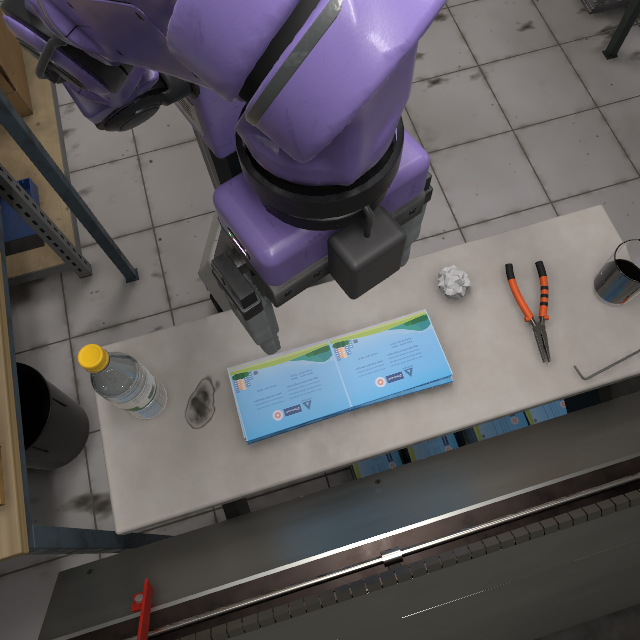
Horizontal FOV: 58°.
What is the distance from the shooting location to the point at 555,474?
2.553 feet

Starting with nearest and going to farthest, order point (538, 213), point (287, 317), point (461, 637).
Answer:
point (461, 637) → point (287, 317) → point (538, 213)

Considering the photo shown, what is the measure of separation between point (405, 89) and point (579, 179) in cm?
182.1

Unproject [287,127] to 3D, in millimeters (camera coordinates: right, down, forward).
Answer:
(-10, -58, 174)

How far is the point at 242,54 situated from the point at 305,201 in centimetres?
7.2

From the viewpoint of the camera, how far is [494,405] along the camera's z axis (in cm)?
85.6

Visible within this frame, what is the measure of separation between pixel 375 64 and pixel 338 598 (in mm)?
664

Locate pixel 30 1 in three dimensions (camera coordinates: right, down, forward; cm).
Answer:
(-16.5, -18.2, 32.7)

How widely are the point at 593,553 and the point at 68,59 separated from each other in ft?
2.581

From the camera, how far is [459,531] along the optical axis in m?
0.737

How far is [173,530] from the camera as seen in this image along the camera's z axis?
4.828ft

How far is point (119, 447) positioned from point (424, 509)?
451 mm

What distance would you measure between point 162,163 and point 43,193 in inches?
14.89

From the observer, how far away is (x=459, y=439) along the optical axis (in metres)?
1.360

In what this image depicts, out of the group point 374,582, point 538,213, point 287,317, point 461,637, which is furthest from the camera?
point 538,213

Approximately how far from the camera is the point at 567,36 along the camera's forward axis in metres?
2.036

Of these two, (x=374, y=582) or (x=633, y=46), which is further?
(x=633, y=46)

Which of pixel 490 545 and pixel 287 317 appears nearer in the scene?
pixel 490 545

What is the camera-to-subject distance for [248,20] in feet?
0.499

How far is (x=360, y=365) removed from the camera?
86.9 centimetres

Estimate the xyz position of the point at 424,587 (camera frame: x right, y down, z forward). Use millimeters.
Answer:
(128, 328, 704)

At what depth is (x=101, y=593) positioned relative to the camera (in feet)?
2.539

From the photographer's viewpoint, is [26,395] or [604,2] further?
[604,2]
